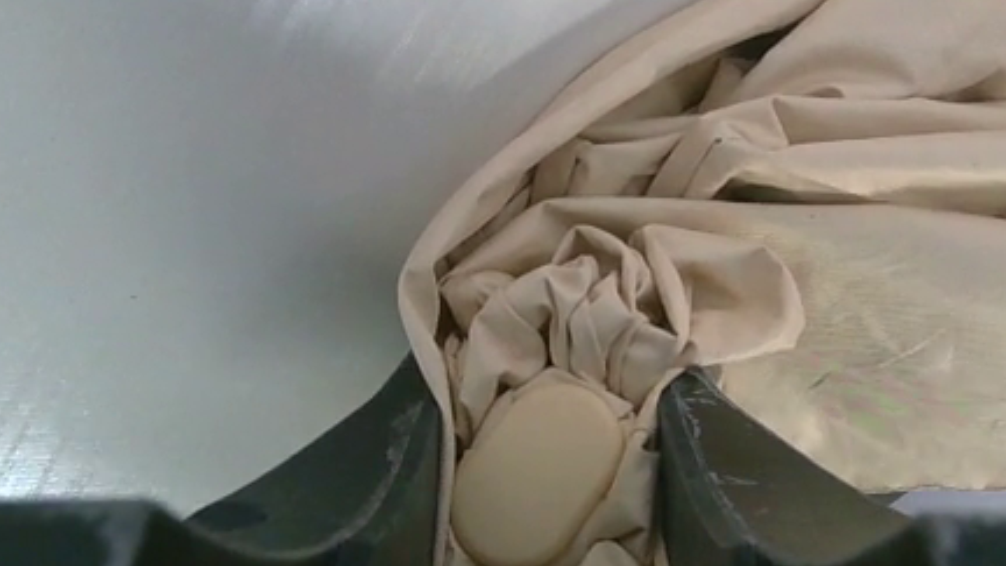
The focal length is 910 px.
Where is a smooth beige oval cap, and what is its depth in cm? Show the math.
Pixel: (536, 469)
Edge pixels: (479, 563), (589, 387)
Size in the image = √((589 - 479)² + (563 - 387)²) = 208 px
True size ≈ 2.6 cm
Depth = focal length · true size / size in the image = 910 · 2.6 / 208 = 11.4 cm
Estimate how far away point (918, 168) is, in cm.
15.2
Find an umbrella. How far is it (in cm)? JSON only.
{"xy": [909, 255], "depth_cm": 15.1}
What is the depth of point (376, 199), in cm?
12.7
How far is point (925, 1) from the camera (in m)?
0.17
